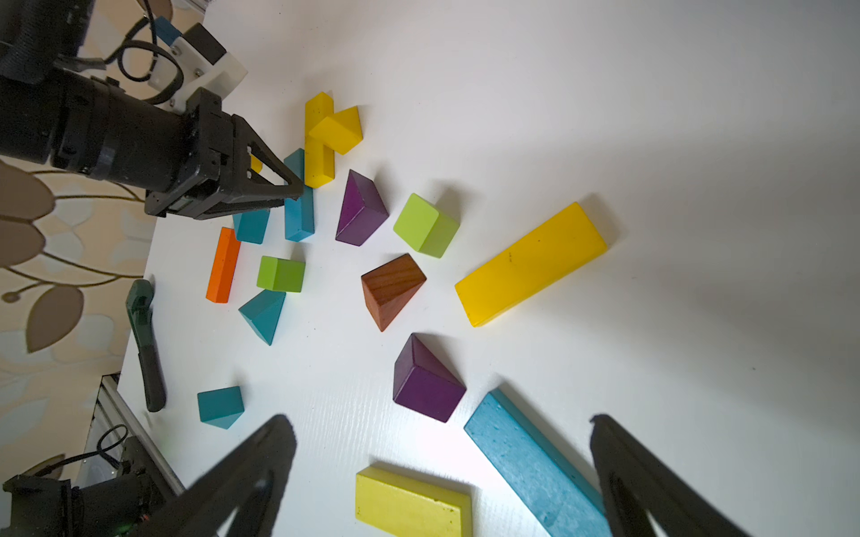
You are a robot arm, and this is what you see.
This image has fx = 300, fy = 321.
gripper-frame vertical shift to the teal block at 565,504 = down 8 cm
lateral and vertical TCP move to the yellow bar at 562,243 = right 7 cm, then up 2 cm
gripper approach offset of the yellow bar at 562,243 = 10 cm
the teal block at 565,504 L/R of the jaws = right
the orange bar at 228,245 lateral side relative to the gripper = left
forward reach from fingertips to the orange bar at 228,245 = 28 cm
